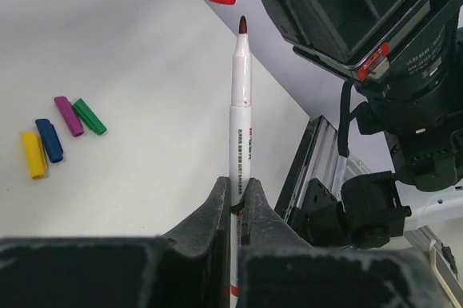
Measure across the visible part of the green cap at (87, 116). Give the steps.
Physical size ≈ 4.1 cm
Edge pixels: (75, 101), (102, 133)
Size in pixels = √((102 − 75)² + (133 − 101)²) = 42 px
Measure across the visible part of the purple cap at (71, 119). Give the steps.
Physical size ≈ 4.3 cm
Edge pixels: (59, 96), (79, 134)
Size in pixels = √((79 − 59)² + (134 − 96)²) = 43 px
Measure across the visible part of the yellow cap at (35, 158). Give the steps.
Physical size ≈ 4.4 cm
Edge pixels: (29, 131), (40, 178)
Size in pixels = √((40 − 29)² + (178 − 131)²) = 48 px
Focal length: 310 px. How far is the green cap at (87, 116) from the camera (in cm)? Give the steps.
Distance = focal length × physical size / size in pixels = 310 × 4.1 / 42 = 30.3 cm
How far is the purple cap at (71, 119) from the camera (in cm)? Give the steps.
Distance = focal length × physical size / size in pixels = 310 × 4.3 / 43 = 31.0 cm
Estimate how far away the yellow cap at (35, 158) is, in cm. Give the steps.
Distance = focal length × physical size / size in pixels = 310 × 4.4 / 48 = 28.4 cm
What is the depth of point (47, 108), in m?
0.301
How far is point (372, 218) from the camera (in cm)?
37.5
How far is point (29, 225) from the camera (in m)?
0.250
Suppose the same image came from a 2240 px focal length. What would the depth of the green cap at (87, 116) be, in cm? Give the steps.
Distance = focal length × physical size / size in pixels = 2240 × 4.1 / 42 = 218.7 cm
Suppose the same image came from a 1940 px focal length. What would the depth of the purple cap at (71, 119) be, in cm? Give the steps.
Distance = focal length × physical size / size in pixels = 1940 × 4.3 / 43 = 194.0 cm
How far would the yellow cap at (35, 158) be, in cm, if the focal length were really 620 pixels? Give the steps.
Distance = focal length × physical size / size in pixels = 620 × 4.4 / 48 = 56.8 cm
